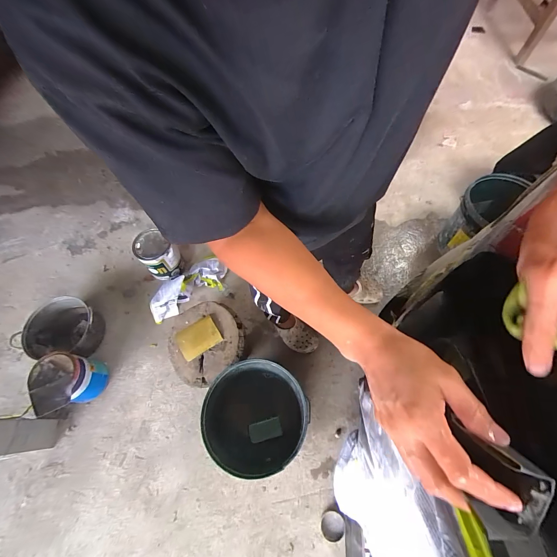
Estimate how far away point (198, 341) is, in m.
0.983
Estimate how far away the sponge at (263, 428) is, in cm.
96.0
